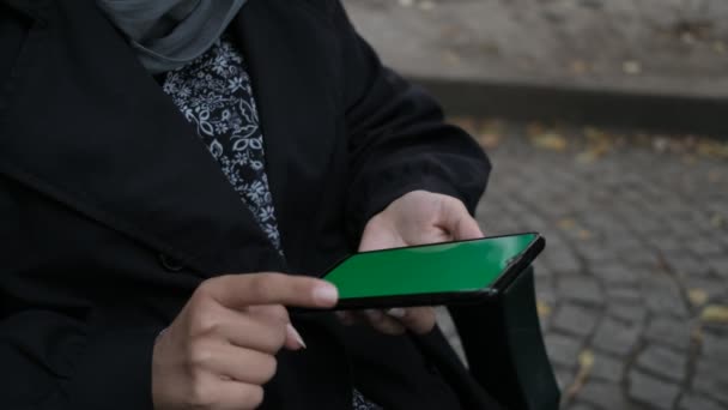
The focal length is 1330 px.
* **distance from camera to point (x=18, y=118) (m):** 1.07
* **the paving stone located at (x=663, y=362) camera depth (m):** 2.04
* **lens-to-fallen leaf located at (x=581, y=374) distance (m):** 2.02
